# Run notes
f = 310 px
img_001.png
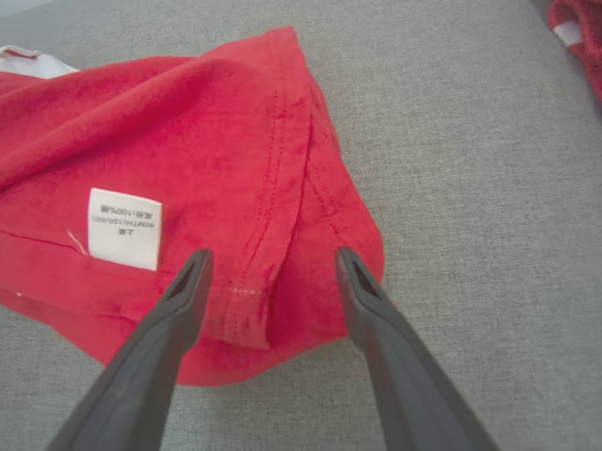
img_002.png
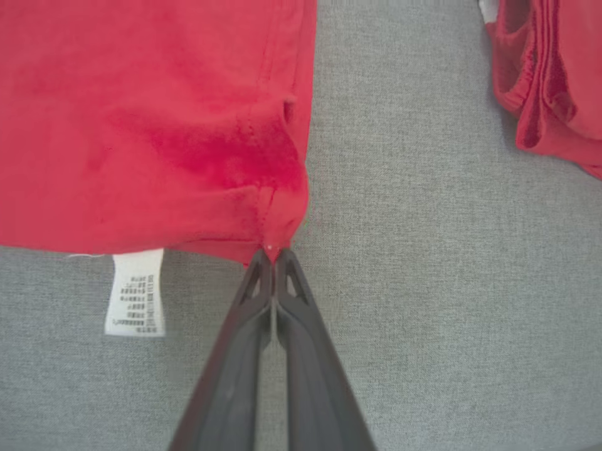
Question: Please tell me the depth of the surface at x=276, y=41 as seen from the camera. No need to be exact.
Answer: Its depth is about 18 centimeters.

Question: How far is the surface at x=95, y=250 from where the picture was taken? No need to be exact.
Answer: 14 centimeters from the camera.

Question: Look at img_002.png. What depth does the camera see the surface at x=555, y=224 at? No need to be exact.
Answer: The depth is 18 centimeters.

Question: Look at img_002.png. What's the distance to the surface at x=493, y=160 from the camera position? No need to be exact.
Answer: I'd estimate 18 centimeters.

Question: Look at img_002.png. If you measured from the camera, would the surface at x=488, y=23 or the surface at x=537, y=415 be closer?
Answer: The surface at x=537, y=415.

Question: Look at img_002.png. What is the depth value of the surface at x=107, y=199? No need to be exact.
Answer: The camera is 15 centimeters from the surface at x=107, y=199.

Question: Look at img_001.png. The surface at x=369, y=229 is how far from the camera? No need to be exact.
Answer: Approximately 14 centimeters.

